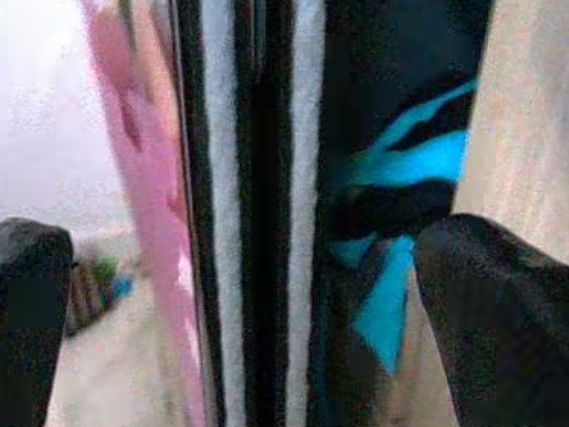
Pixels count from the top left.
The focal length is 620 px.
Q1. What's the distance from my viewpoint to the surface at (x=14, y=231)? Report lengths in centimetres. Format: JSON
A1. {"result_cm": 8.7}

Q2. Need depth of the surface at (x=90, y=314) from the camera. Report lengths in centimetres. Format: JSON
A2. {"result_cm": 107.0}

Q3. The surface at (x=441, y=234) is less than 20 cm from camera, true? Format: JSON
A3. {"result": true}

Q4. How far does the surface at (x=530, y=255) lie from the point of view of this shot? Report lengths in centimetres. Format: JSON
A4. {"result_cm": 8.4}

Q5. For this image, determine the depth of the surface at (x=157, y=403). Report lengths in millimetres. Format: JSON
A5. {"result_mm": 950}

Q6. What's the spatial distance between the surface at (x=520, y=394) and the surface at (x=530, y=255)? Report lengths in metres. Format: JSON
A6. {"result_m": 0.017}

